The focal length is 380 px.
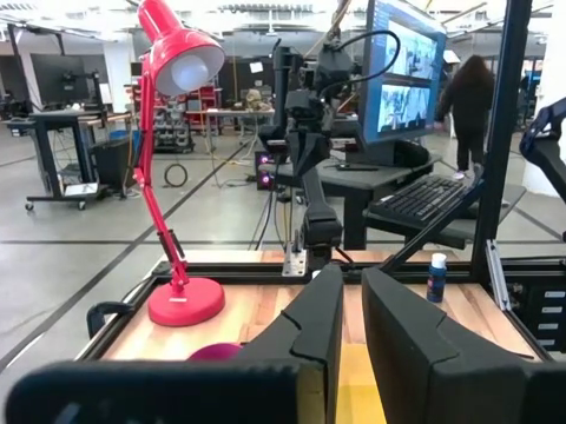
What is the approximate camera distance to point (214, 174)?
12.291ft

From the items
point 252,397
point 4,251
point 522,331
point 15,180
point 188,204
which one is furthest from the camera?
point 15,180

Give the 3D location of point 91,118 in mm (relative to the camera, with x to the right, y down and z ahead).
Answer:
(-1668, -822, 3493)

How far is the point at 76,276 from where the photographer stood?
225.0 cm

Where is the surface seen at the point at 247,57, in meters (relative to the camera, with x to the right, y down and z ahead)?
(-0.385, -1.700, 4.239)

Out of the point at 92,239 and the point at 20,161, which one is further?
the point at 20,161

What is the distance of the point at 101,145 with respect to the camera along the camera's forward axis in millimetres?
3538

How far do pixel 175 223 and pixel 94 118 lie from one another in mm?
1447

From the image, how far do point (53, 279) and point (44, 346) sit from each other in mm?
581

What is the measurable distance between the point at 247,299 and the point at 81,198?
3.079 meters

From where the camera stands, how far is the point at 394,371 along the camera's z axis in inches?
2.94

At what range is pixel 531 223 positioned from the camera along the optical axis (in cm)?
270.3

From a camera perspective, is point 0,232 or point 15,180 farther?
point 15,180

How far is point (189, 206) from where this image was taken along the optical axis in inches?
121.80

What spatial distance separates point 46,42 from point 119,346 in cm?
488.8

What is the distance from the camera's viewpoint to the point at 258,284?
2.311 feet

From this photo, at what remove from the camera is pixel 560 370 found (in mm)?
33

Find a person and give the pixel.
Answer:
(464, 99)
